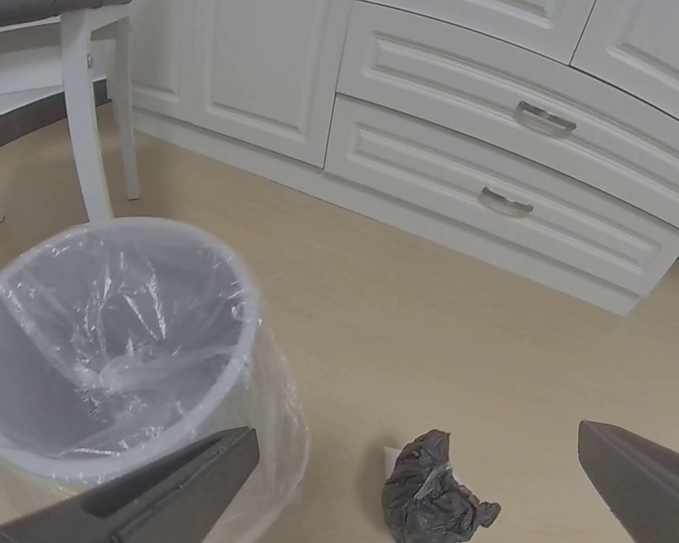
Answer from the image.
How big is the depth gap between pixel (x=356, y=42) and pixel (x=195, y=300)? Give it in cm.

28.4 cm more distance.

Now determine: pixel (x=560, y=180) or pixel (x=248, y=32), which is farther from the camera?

Pixel (x=248, y=32) is more distant.

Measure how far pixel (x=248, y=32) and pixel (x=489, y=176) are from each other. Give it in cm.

My estimate is 59.5 cm.

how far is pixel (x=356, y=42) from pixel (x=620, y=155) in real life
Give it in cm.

My estimate is 53.2 cm.

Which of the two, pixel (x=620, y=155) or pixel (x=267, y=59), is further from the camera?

I'd go with pixel (x=267, y=59).

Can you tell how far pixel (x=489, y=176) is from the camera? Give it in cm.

It's roughly 61.7 cm from the lens.

